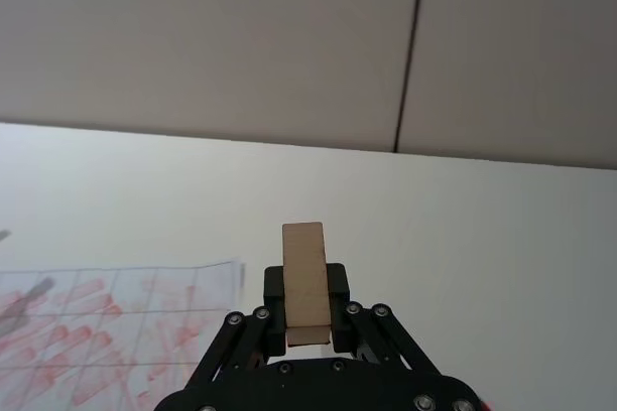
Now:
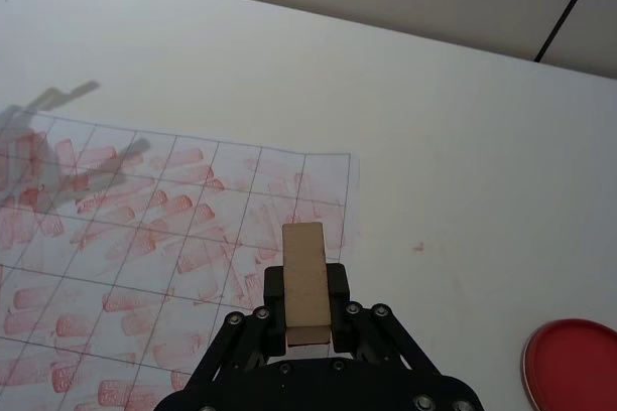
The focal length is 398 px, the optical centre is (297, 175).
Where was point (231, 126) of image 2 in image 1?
[129, 253]
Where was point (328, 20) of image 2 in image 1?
[217, 143]
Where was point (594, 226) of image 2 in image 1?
[447, 288]
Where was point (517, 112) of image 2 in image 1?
[379, 198]
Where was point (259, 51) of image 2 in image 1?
[156, 180]
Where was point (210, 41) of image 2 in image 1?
[113, 178]
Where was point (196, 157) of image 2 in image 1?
[96, 287]
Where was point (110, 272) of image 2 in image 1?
out of view
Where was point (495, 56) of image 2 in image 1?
[359, 152]
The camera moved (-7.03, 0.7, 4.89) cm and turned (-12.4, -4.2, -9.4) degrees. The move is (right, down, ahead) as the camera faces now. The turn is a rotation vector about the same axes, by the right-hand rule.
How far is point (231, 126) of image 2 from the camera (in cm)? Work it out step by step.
Match in image 1: (129, 253)
Lens distortion: small
Without the rotation = (129, 253) rotated by (12.4, 4.2, 9.4) degrees = (161, 140)
Disparity in x = 161 - 231 = -70 px
Pixels from centre = 161 - 297 = -136 px
Depth = (focal length * move right - pixels from centre * move ahead) / disparity = (398 * (-7.03) - (-136) * 4.89) / (-70) = (-2797.94 - (-665.04)) / (-70) = -2132.9 / (-70) = 30.5 cm
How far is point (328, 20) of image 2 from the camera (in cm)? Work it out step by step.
Match in image 1: (217, 143)
Lens distortion: small
Without the rotation = (217, 143) rotated by (12.4, 4.2, 9.4) degrees = (258, 44)
Disparity in x = 258 - 328 = -70 px
Pixels from centre = 258 - 297 = -39 px
Depth = (focal length * move right - pixels from centre * move ahead) / disparity = (398 * (-7.03) - (-39) * 4.89) / (-70) = (-2797.94 - (-190.71)) / (-70) = -2607.23 / (-70) = 37.2 cm
